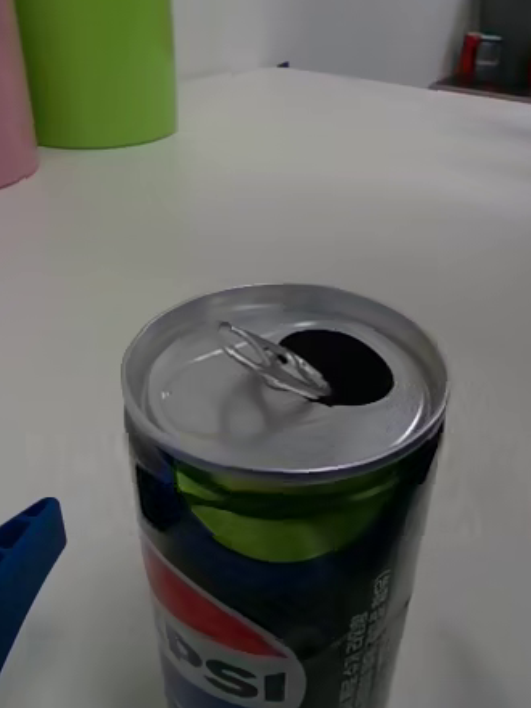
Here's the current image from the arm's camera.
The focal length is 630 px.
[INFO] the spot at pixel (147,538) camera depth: 10.8 cm
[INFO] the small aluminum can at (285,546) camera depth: 9.2 cm
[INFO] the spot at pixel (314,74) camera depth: 86.2 cm
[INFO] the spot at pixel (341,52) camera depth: 104.7 cm
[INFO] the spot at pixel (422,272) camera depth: 35.9 cm
